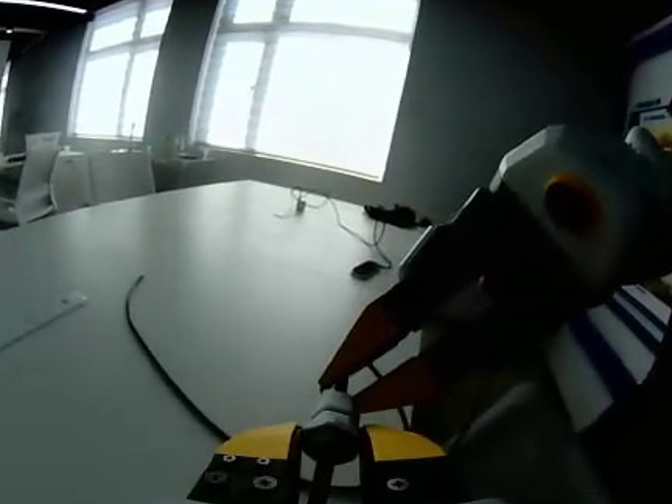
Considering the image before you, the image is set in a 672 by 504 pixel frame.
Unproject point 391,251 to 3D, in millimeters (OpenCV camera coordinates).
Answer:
(197, -4, 1164)

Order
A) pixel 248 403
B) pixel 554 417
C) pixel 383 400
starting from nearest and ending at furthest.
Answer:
pixel 383 400, pixel 554 417, pixel 248 403

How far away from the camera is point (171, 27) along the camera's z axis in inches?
101.40

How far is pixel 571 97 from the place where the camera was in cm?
164.7

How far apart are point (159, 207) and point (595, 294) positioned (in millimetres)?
1292

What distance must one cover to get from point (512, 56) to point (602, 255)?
2391 mm

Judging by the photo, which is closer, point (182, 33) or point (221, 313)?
point (221, 313)

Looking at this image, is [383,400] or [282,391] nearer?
[383,400]

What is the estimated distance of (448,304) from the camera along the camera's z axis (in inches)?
6.28

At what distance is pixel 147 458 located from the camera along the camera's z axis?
249 mm

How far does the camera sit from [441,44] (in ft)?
6.198

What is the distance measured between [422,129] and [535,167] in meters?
2.188

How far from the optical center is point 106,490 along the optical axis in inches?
7.56

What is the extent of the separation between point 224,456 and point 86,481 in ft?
0.935

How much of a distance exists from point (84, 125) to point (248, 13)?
281.1 centimetres

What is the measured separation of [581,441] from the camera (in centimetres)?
17.8

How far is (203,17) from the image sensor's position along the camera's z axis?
2.463m

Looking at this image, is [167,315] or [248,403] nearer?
[248,403]

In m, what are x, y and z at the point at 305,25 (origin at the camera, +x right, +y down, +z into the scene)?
(-0.239, -1.896, 2.264)

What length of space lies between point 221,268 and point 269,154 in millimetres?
2044

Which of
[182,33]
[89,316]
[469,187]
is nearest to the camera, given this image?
[89,316]

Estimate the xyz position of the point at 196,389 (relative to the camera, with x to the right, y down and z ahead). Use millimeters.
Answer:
(-179, 174, 367)

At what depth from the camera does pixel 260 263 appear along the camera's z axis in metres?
0.808
